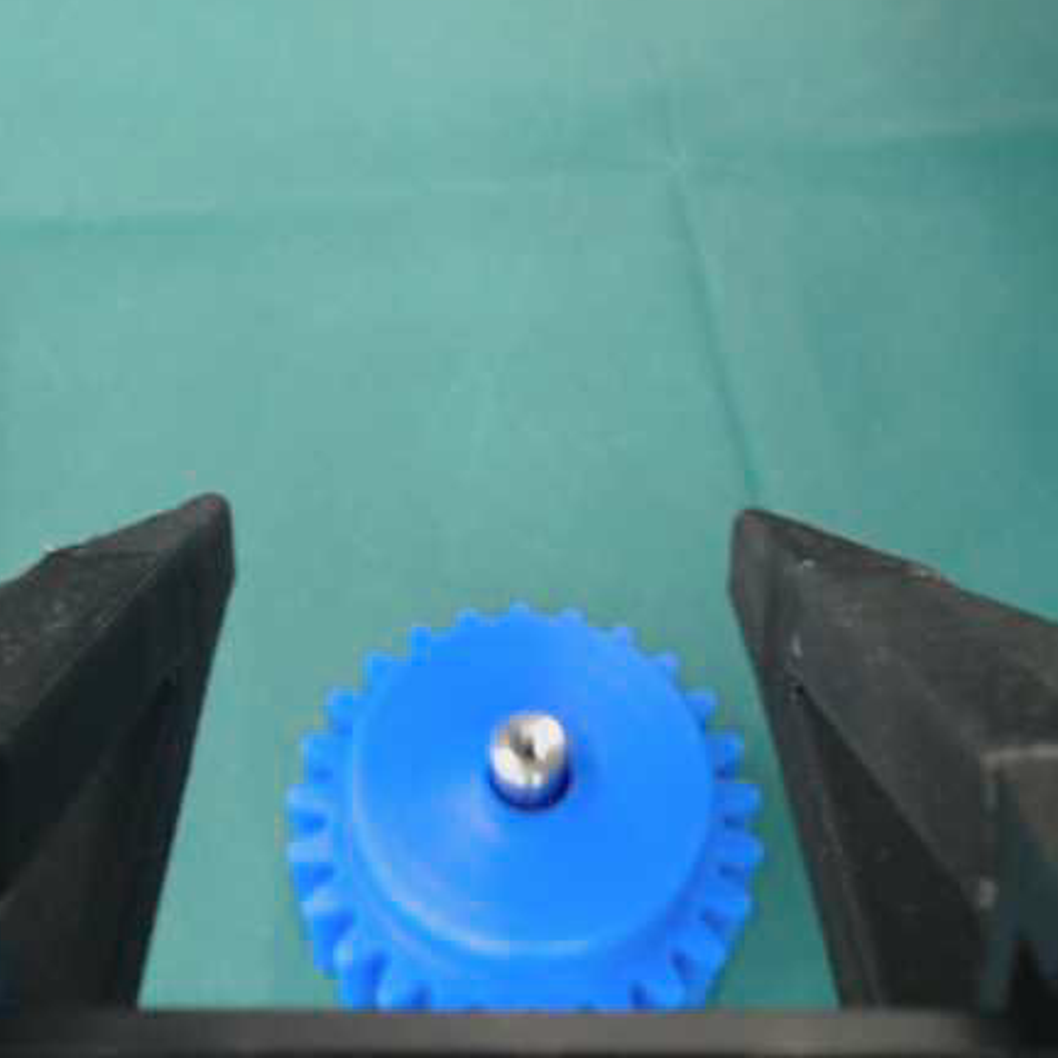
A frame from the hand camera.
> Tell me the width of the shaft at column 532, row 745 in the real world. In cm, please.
1.3 centimeters
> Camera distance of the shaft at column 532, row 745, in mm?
251 millimeters
